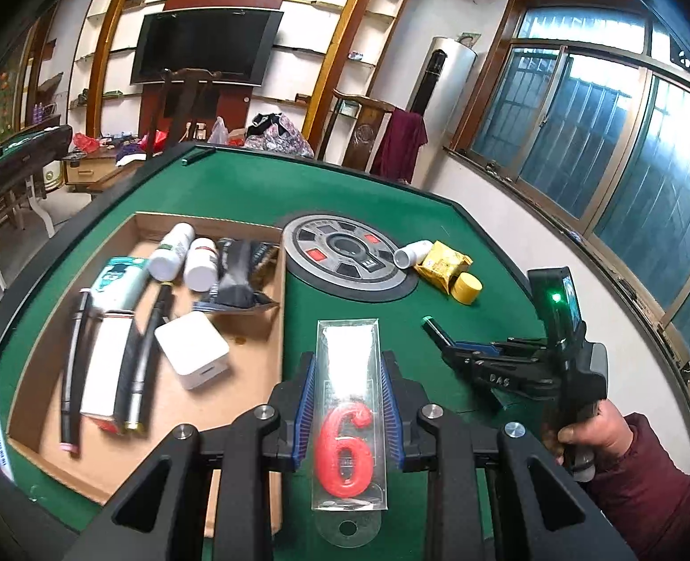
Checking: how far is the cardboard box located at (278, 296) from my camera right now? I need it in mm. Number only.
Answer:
241
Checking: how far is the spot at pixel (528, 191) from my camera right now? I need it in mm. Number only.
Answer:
1279
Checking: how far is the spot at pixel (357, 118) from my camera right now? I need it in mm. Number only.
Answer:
1218
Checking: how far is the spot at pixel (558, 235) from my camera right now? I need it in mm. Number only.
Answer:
1000
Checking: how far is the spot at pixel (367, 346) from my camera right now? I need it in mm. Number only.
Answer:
117
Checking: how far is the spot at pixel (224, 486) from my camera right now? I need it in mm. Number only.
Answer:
44
